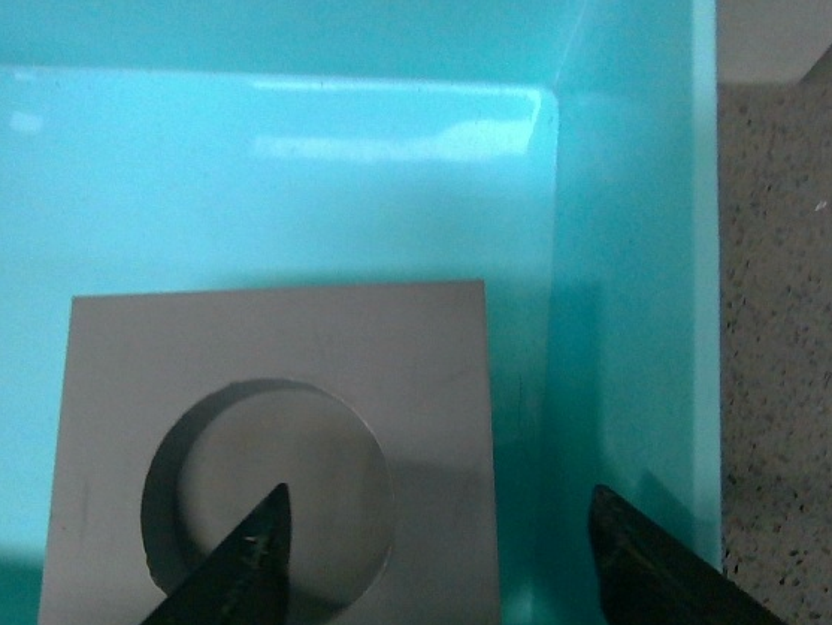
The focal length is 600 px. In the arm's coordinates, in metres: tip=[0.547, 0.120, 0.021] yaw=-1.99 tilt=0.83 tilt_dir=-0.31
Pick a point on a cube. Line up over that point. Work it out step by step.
Cube: pixel (410, 450)
Where the gripper would land: (429, 505)
Gap right in the picture: about -0.004 m
Gap up in the picture: about 0.009 m
Picture right, in the arm's axes = (cos(yaw), sin(yaw)) = (cos(-1.99), sin(-1.99)) = (-0.407, -0.913)
Picture up, in the arm's axes = (-sin(yaw), cos(yaw)) = (0.913, -0.407)
Move = gap right * picture right + gap up * picture up = -0.004 * (-0.407, -0.913) + 0.009 * (0.913, -0.407) = (0.010, 0.000) m
Goal = tip + move = (0.547, 0.120) + (0.010, 0.000) = (0.557, 0.120) m
Distance to move = sqrt(0.010^2 + 0.000^2) = 0.010 m
Lined up before moving (within 0.02 m)? 0.010 < 0.02, so yes
